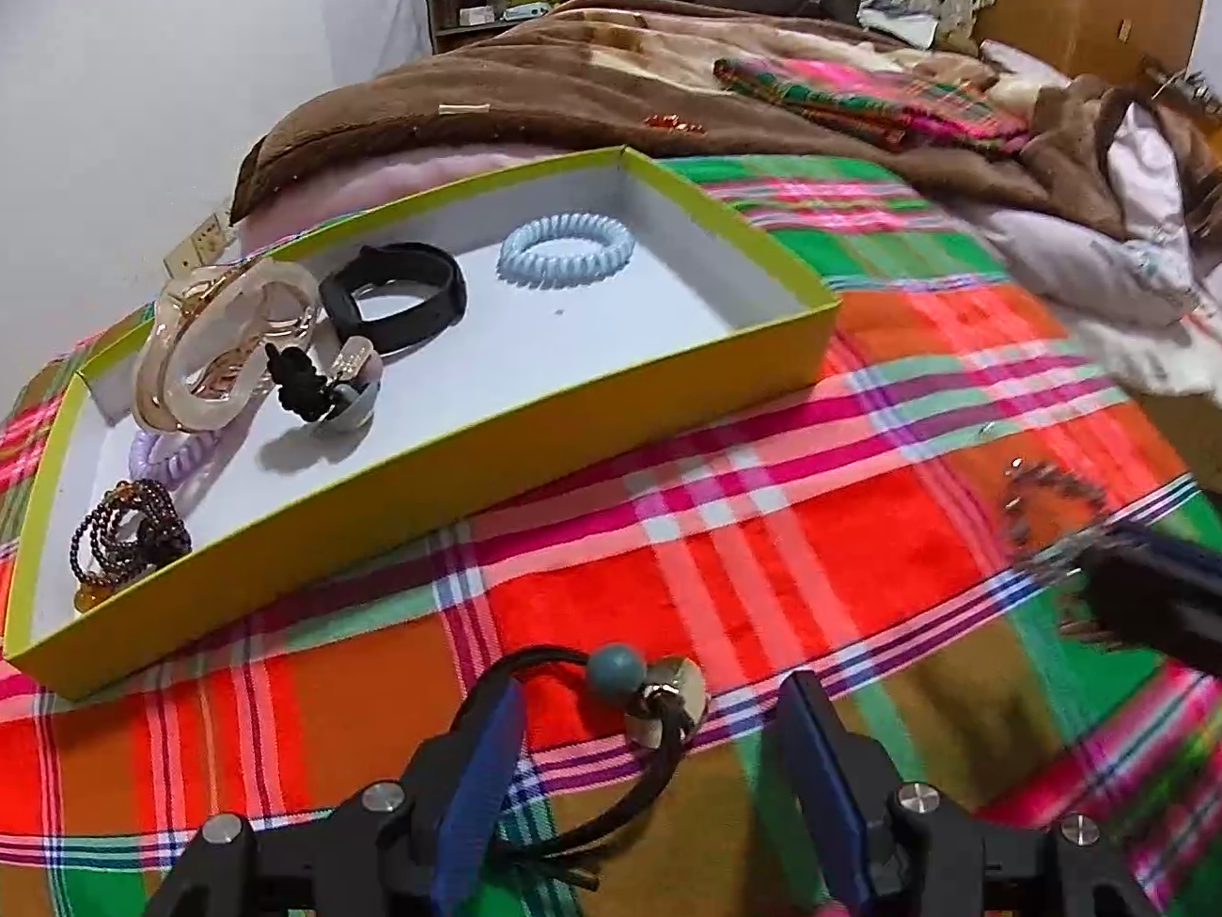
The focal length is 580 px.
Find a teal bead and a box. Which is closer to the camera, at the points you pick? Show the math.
Teal bead: at (617, 671), depth ~ 11.9 cm
Box: at (674, 361), depth ~ 14.1 cm
Depths: 11.9 < 14.1
Closer: teal bead
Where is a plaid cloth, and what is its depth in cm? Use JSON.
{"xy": [899, 110], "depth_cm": 41.7}
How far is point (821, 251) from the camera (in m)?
0.232
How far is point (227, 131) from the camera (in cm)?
74.7
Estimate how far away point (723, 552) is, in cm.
14.8
